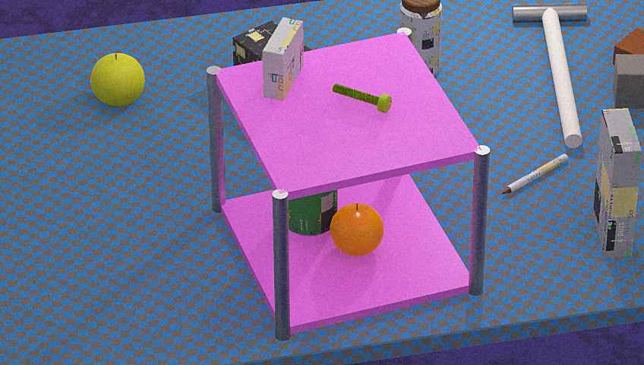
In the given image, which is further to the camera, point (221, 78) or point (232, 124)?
point (232, 124)

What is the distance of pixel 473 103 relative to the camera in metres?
3.42

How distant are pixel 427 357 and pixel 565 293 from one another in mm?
1318

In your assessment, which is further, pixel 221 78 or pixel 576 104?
pixel 576 104

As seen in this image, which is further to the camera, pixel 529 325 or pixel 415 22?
pixel 415 22

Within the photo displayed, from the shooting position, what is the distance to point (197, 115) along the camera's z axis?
340.1 cm

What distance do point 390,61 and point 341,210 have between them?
0.20 metres

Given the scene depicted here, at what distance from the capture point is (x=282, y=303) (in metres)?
2.98

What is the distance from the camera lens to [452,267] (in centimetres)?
311.5

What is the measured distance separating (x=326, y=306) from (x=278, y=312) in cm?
8.7

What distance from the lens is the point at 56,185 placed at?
327.6 cm

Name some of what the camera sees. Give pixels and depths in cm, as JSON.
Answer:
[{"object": "pen", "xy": [535, 174], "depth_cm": 327.5}]

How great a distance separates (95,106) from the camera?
3418 millimetres

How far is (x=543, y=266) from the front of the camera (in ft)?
10.29

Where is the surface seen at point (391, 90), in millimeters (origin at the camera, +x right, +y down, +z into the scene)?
(89, -118, 3055)

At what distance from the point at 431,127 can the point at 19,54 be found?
798mm

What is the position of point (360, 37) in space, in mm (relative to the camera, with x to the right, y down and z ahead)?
(57, -216, 3552)

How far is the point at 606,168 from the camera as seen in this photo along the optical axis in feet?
10.17
